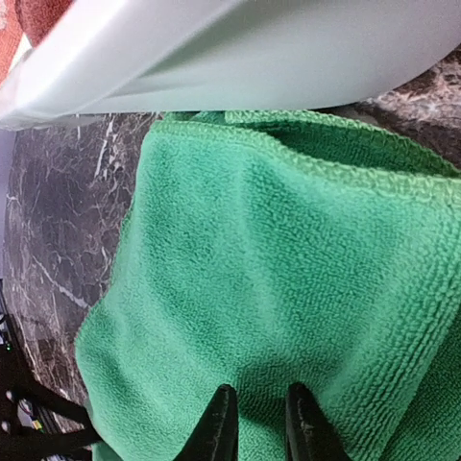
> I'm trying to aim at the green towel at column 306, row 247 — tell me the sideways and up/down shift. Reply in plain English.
To face the green towel at column 306, row 247 head-on, the hand should translate 0.5 in to the right and 1.8 in up.
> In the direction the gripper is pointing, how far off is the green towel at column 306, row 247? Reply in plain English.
Projected onto the approach axis, the distance from the fingertips to the green towel at column 306, row 247 comes to 0.5 in.
